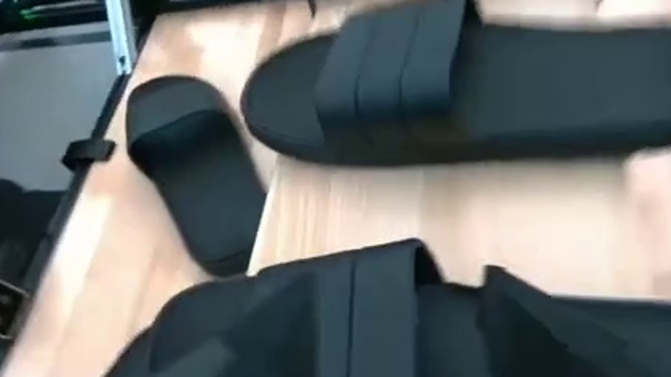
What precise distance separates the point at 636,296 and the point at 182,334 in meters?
0.21

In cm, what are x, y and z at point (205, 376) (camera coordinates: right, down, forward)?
(-1.6, 2.3, 6.2)

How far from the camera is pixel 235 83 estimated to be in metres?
0.59

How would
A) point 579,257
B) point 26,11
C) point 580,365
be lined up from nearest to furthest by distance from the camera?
1. point 580,365
2. point 579,257
3. point 26,11

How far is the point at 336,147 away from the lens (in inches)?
11.30

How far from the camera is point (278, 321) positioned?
0.08 metres

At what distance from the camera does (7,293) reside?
0.45 meters

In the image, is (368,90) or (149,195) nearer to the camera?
(368,90)

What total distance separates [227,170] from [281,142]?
20.8cm

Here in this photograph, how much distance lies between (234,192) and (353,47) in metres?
0.24

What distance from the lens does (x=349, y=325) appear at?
7.64 inches

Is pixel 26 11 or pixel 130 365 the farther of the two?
pixel 26 11

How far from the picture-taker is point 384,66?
26.4cm

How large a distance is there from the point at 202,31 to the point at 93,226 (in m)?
0.28

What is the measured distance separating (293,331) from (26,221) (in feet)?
2.82

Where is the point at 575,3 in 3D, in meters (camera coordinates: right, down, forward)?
(0.259, -0.199, 0.553)

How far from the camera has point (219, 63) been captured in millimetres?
615

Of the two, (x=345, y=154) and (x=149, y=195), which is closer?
(x=345, y=154)

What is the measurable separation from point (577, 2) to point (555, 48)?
1.051 ft

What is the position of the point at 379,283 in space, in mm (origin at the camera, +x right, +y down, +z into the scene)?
(17, 37, 201)

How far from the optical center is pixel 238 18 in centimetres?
65.5

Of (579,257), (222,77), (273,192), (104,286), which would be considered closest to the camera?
(579,257)

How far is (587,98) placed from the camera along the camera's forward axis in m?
0.26
